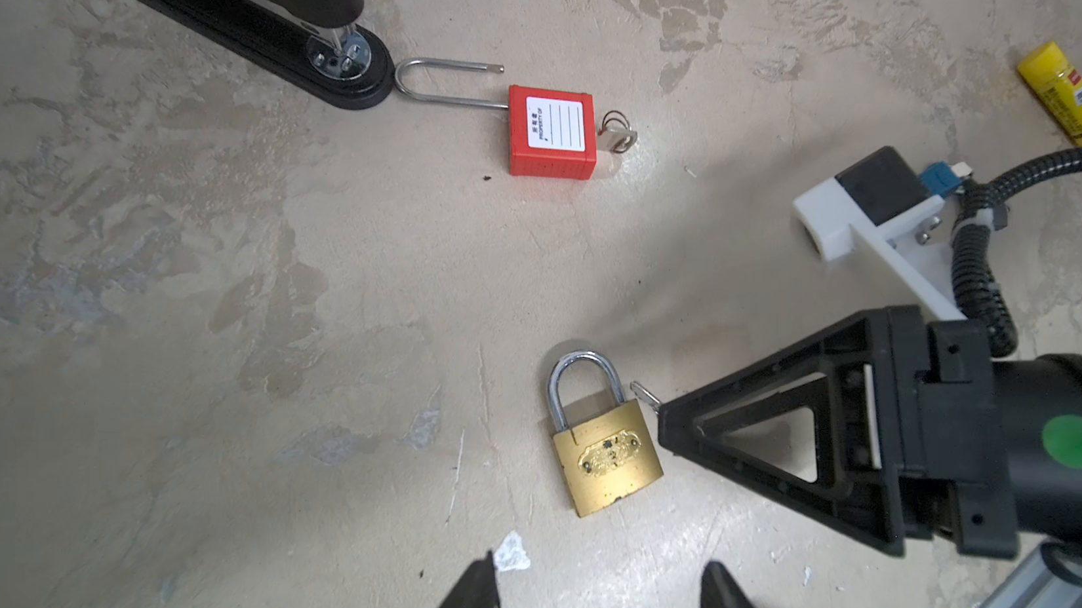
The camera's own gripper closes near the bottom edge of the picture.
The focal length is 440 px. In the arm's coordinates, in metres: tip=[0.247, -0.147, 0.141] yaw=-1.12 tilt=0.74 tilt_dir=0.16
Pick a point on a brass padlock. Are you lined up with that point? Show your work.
Brass padlock: at (608, 455)
Going straight down, the gripper lands at: (526, 512)
Error right in the picture ~ 0.037 m
Error up in the picture ~ 0.026 m
Picture right, in the arm's axes = (cos(yaw), sin(yaw)) = (cos(-1.12), sin(-1.12)) = (0.436, -0.900)
Picture up, in the arm's axes = (-sin(yaw), cos(yaw)) = (0.900, 0.436)
Move = error right * picture right + error up * picture up = 0.037 * (0.436, -0.900) + 0.026 * (0.900, 0.436) = (0.040, -0.022) m
Goal = tip + move = (0.247, -0.147) + (0.040, -0.022) = (0.287, -0.169) m
Length of the move = sqrt(0.040**2 + (-0.022)**2) = 0.046 m
Lined up (within 0.02 m)? 0.046 >= 0.02, so no
